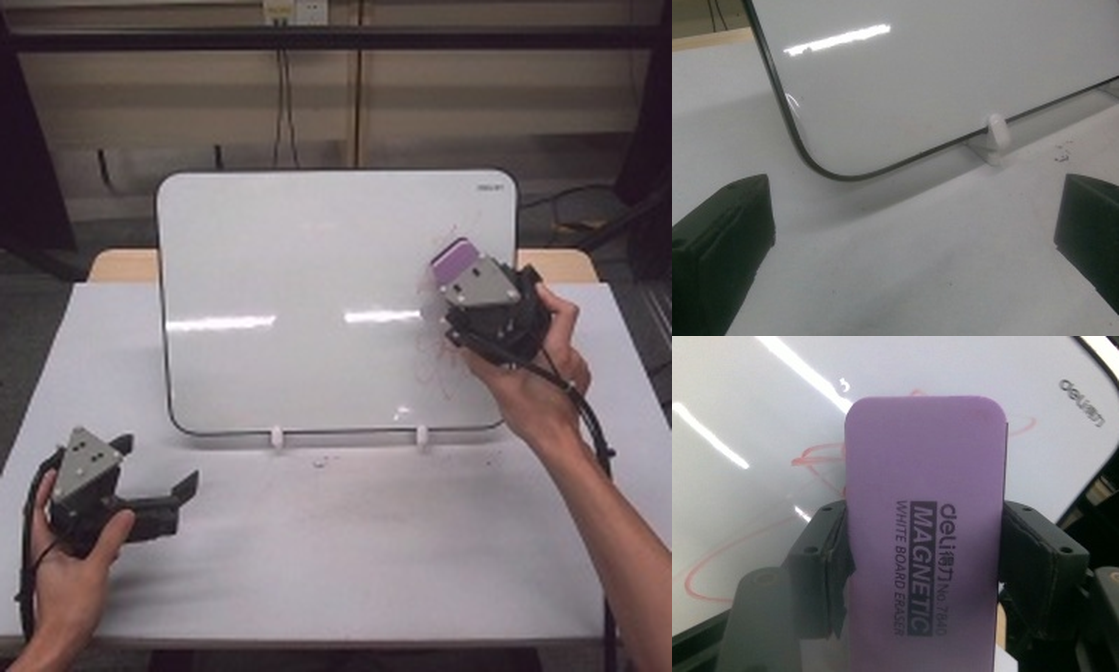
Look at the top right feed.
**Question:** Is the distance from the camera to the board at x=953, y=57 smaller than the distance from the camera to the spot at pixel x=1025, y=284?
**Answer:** nope

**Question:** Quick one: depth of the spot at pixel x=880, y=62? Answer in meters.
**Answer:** 0.179 m

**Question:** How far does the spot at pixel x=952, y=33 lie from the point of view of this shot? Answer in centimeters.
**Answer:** 19.9 cm

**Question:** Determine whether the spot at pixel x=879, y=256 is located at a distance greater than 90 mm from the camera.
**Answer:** yep

